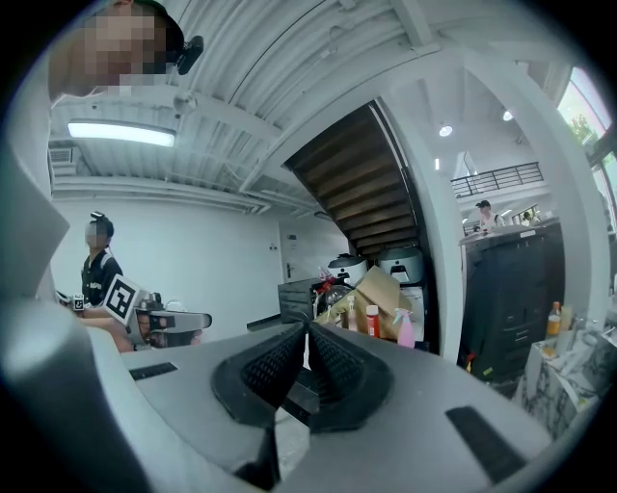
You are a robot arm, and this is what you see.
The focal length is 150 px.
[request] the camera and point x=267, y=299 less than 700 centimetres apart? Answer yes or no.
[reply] yes
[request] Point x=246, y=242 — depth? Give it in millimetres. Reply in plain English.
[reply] In this image, the depth of point x=246, y=242 is roughly 2746 millimetres.
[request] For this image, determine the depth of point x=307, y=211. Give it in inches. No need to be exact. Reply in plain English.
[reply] The camera sees point x=307, y=211 at a depth of 140 inches.
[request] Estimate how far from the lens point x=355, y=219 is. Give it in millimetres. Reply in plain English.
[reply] The depth of point x=355, y=219 is 2578 millimetres.
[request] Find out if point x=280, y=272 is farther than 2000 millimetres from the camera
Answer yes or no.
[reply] yes
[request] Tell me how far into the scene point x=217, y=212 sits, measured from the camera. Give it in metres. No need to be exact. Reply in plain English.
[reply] In this image, the depth of point x=217, y=212 is roughly 2.41 metres.
